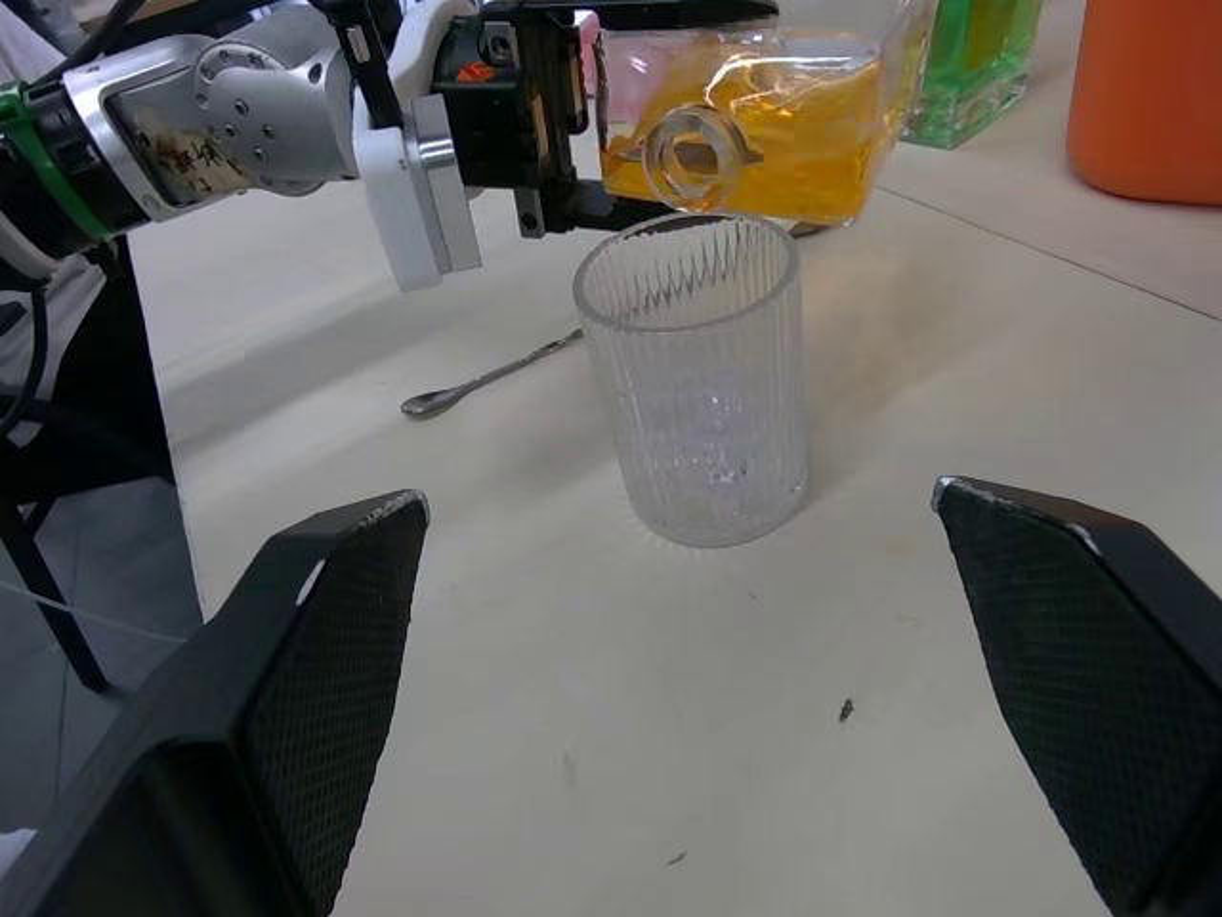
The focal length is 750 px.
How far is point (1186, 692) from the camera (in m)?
0.06
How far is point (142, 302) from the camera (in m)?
0.49
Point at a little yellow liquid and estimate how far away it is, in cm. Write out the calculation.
Pixel: (804, 104)
Endpoints: (643, 106), (896, 132)
Size in the image = sqrt((896 - 643)**2 + (132 - 106)**2) = 254 px
Real size ~ 8.1 cm
Depth = focal length * real size / size in the image = 750 * 8.1 / 254 = 23.9 cm
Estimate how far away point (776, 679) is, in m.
0.22
